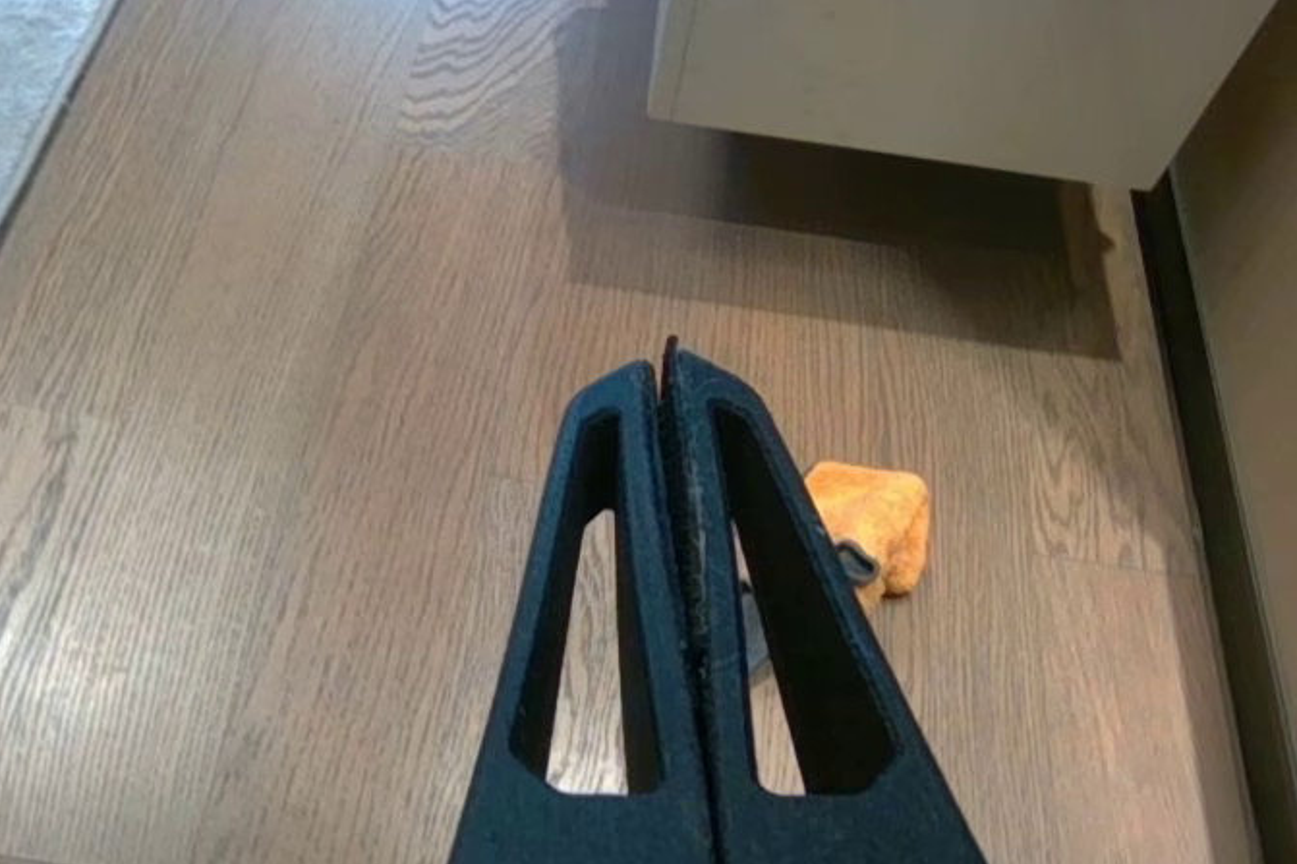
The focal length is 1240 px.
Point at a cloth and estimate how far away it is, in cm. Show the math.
Position in the image: (876, 517)
Endpoints: (855, 464), (915, 590)
Apparent span = sqrt((915 - 855)**2 + (590 - 464)**2) = 140 px
True span ~ 9.5 cm
Distance = focal length * true span / apparent span = 1240 * 9.5 / 140 = 84.1 cm
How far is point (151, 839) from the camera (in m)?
0.701
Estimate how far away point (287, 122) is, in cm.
102.9
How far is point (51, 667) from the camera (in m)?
0.752
